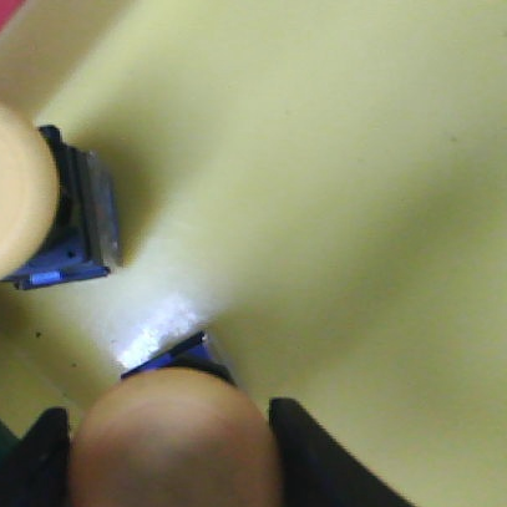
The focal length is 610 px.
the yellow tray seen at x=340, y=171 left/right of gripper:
right
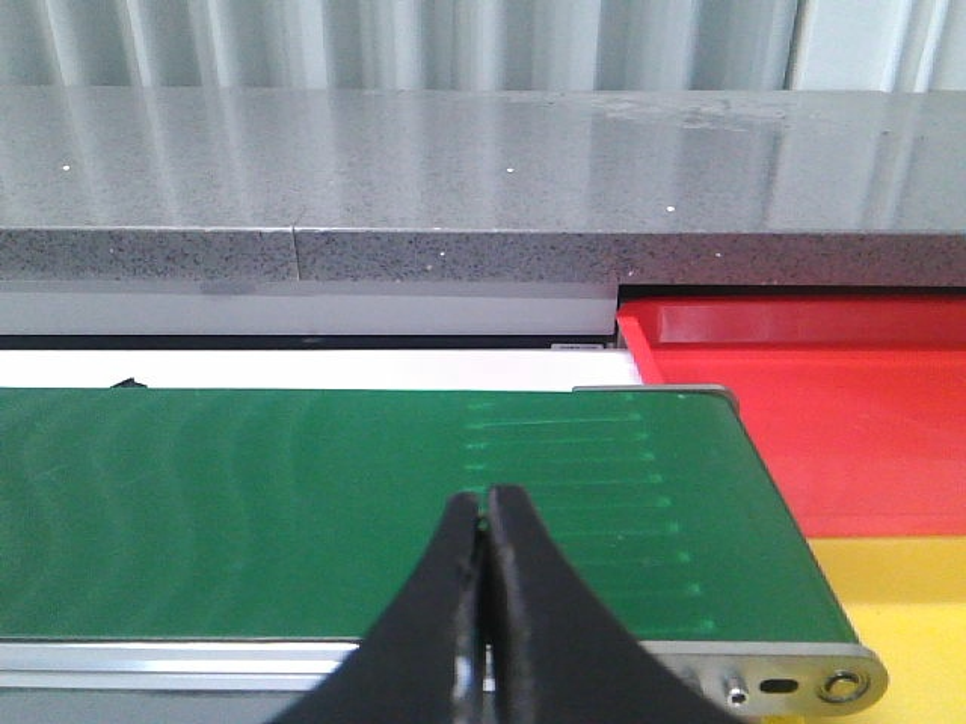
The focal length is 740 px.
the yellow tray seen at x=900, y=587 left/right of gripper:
right
